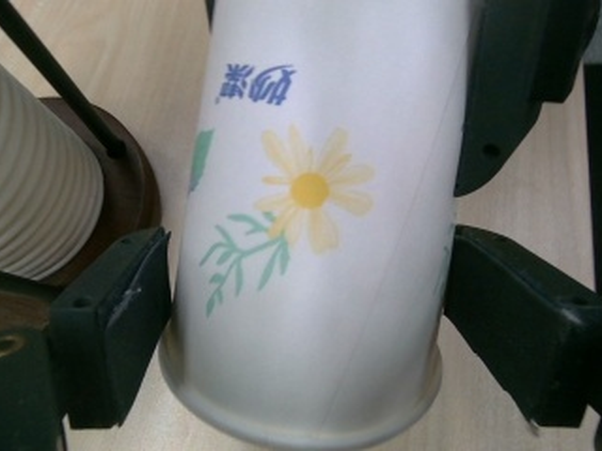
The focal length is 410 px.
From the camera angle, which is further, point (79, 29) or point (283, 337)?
point (79, 29)

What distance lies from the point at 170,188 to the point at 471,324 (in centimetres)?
13.4

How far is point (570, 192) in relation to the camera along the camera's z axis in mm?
175

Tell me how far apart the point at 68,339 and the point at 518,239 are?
0.164 metres

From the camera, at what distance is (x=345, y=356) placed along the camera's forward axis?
0.068m

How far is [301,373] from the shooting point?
68 millimetres

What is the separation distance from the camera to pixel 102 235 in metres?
0.155

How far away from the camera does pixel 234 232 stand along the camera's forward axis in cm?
6.8

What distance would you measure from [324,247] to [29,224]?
0.360 ft

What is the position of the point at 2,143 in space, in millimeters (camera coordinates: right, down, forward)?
(-84, -23, 108)

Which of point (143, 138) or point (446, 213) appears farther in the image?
point (143, 138)

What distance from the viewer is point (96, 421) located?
0.207 feet

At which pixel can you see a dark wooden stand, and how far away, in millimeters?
(125, 179), 163 millimeters

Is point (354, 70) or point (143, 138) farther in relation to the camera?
point (143, 138)

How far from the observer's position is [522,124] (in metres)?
0.073

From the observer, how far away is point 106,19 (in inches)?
8.23

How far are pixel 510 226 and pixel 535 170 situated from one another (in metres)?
0.029

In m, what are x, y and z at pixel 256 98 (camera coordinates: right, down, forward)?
(-0.007, -0.021, 0.066)
